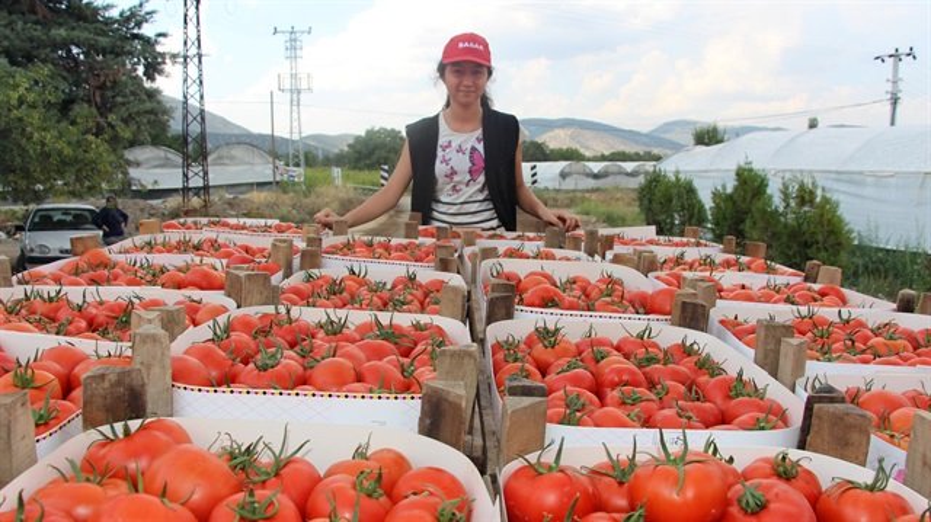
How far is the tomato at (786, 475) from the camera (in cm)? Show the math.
Edge pixels: (744, 467), (820, 495)
True size ≈ 16.4 cm
Apparent size = √((820 - 744)² + (495 - 467)²) = 81 px
Focal length ≈ 740 px
Distance from the camera = focal length × true size / apparent size = 740 × 16.4 / 81 = 149.8 cm
